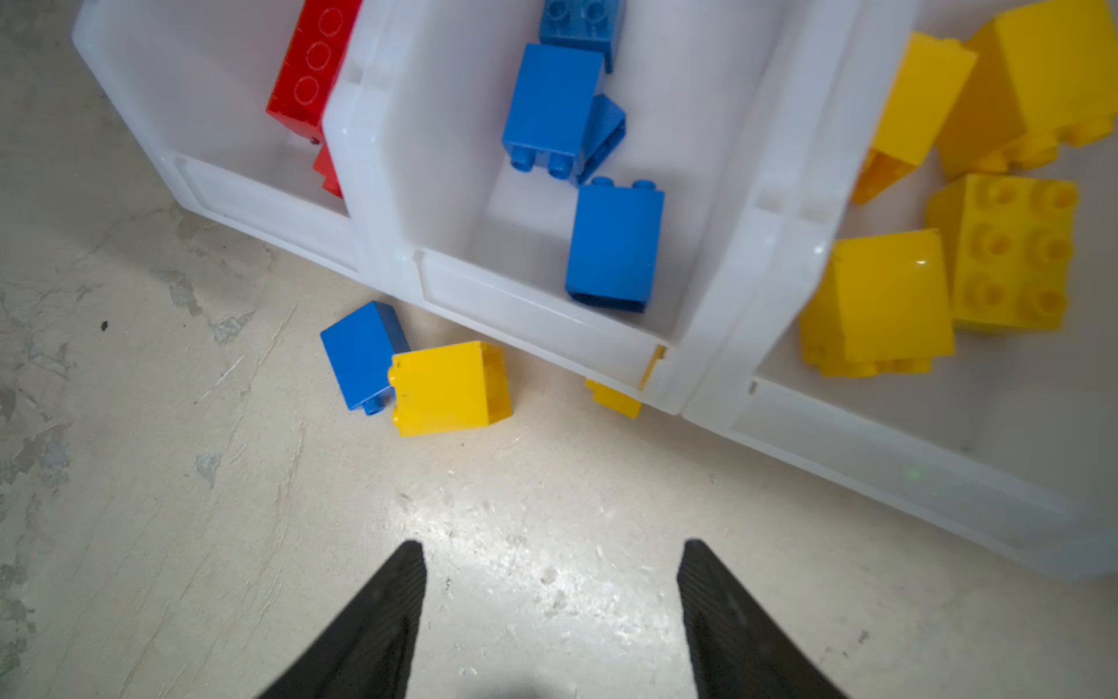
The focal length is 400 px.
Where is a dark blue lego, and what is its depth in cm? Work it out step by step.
Pixel: (615, 241)
Opposite edges: (572, 237), (657, 248)
Span in pixels = √((657 - 572)² + (248 - 237)²) = 86 px
Actual span ≈ 3.1 cm
Depth = focal length · actual span / span in pixels = 400 · 3.1 / 86 = 14.4 cm
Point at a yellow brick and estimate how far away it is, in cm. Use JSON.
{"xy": [875, 321], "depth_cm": 12.8}
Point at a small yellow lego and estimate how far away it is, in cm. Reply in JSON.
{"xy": [448, 382], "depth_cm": 15.6}
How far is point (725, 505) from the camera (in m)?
0.17
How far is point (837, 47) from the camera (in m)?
0.09
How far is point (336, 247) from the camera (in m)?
0.16
